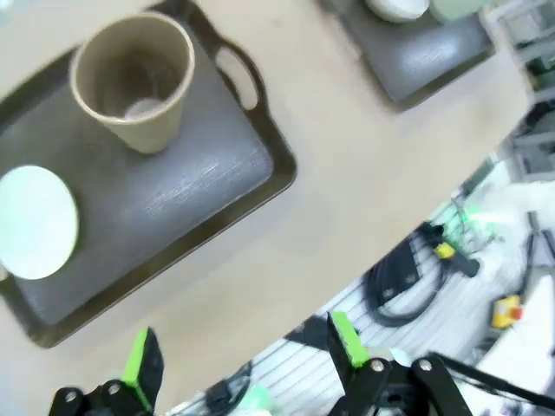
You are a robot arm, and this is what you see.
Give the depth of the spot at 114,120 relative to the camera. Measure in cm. 18
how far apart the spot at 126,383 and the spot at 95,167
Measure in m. 0.29
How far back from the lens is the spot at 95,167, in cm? 32
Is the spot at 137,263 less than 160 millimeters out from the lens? No.
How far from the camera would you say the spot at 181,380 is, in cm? 35
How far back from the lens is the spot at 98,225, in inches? 13
